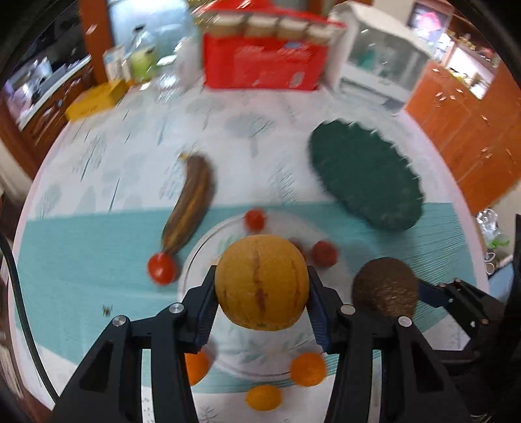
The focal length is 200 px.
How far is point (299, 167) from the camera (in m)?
0.303
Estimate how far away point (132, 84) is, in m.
0.393
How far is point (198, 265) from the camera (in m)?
0.219
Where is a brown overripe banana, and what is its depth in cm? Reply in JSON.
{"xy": [190, 202], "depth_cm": 21.8}
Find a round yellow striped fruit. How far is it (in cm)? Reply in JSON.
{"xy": [260, 293], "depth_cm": 7.9}
